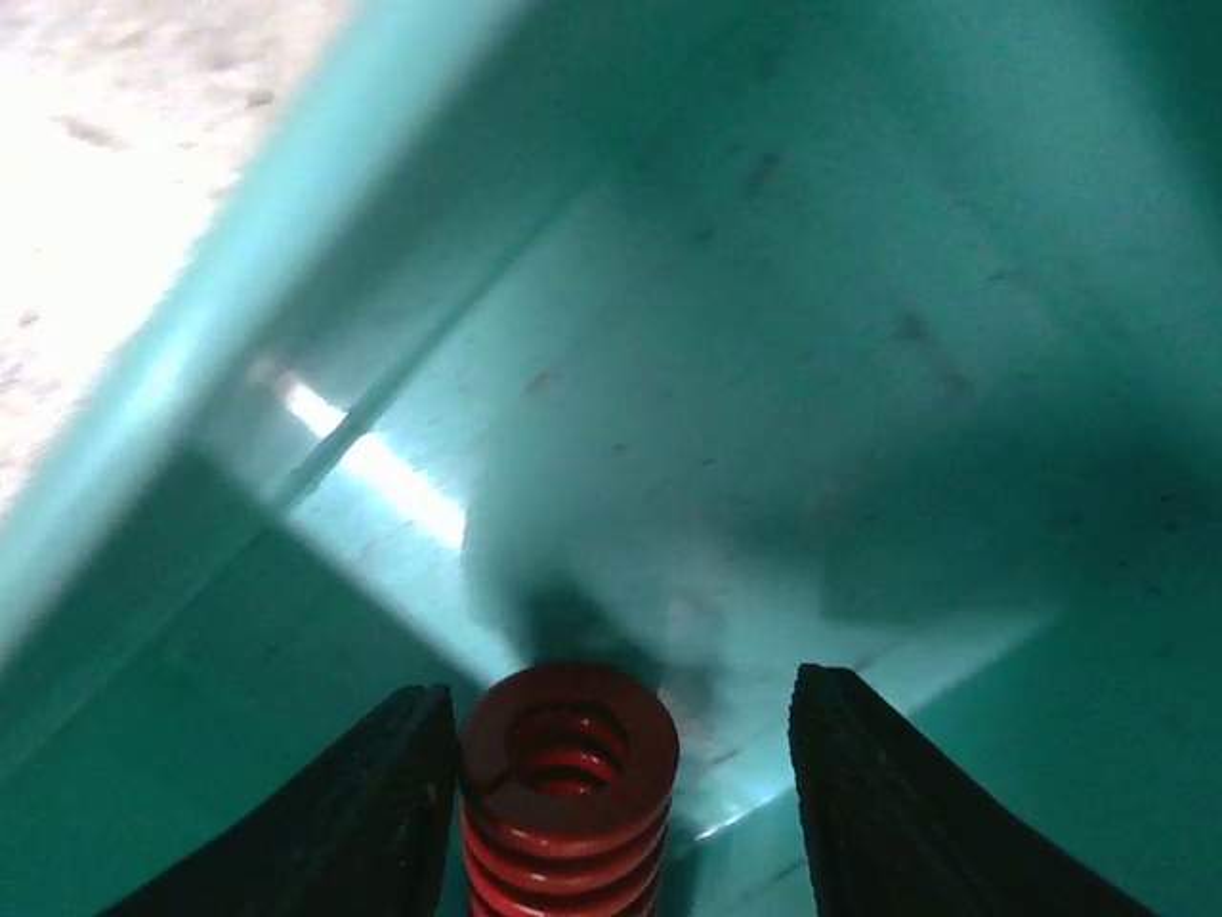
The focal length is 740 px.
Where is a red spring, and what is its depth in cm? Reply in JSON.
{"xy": [569, 746], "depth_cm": 10.7}
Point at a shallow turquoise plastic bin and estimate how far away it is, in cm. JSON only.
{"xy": [711, 344], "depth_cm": 9.1}
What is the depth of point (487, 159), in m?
0.082
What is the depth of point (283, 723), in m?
0.119
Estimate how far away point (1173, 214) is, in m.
0.084
